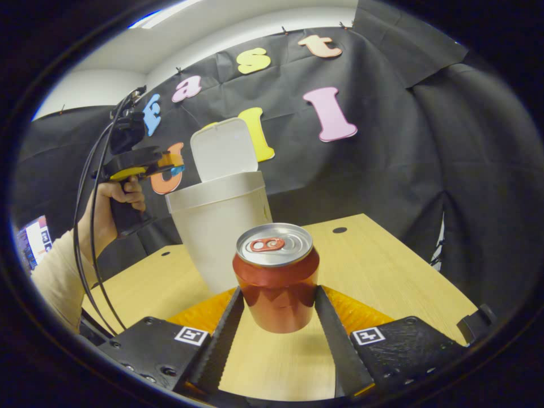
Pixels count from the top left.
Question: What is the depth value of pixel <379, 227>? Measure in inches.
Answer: 21.1 in.

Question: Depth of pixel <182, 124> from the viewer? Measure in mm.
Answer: 882 mm.

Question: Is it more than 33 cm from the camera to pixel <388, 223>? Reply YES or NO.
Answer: YES.

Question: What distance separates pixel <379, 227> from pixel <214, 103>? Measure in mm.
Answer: 1033 mm.

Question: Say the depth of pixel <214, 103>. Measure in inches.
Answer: 32.4 in.

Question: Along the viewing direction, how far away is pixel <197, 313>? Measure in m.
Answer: 0.088 m.

